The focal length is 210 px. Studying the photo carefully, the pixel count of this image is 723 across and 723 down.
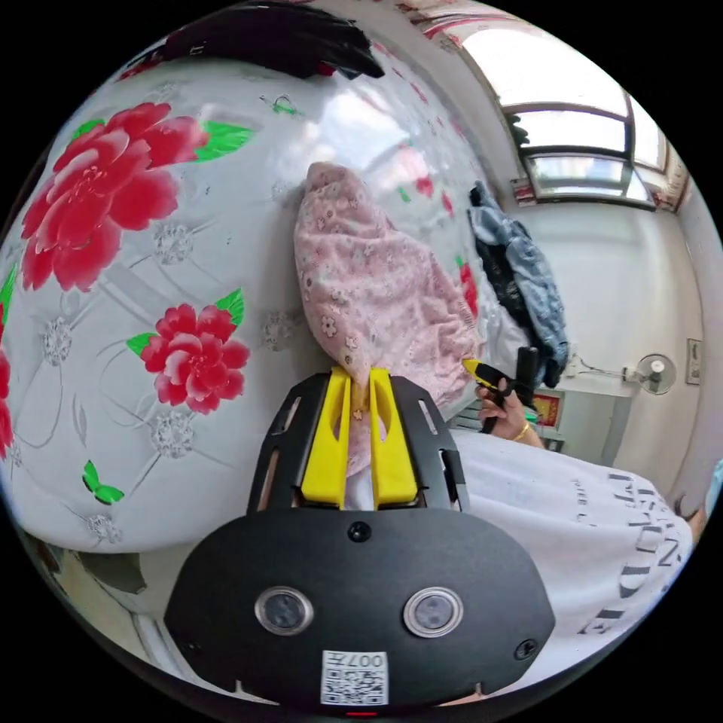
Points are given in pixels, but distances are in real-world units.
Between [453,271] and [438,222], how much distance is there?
12.4cm

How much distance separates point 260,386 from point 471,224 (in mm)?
876

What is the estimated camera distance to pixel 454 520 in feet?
0.154

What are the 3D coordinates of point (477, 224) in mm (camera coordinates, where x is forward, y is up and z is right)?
(649, 564, 453)

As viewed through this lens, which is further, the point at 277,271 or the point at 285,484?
the point at 277,271

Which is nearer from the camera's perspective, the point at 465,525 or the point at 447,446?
the point at 465,525

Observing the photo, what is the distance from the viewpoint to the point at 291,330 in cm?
18.1

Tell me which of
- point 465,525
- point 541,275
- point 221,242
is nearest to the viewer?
point 465,525

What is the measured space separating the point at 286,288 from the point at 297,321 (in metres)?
0.032

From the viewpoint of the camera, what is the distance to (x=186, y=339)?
11.8 centimetres

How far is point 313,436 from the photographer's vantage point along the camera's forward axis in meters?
0.079

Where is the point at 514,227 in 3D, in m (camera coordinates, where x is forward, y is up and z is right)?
(0.669, 0.617, 0.673)

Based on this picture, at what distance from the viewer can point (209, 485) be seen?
0.125 meters

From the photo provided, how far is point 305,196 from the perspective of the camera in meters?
0.160

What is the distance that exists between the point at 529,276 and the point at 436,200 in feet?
1.955

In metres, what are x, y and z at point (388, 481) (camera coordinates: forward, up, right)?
(0.065, -0.038, 0.008)

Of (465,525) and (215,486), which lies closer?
(465,525)

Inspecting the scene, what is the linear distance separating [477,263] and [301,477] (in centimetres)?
82.5

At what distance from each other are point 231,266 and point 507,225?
1.039m

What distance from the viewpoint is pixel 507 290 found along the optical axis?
28.37 inches

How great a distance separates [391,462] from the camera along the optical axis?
2.79 inches

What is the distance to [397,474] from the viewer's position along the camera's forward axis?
6.7 cm

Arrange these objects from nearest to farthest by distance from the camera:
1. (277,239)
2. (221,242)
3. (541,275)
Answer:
(221,242) < (277,239) < (541,275)
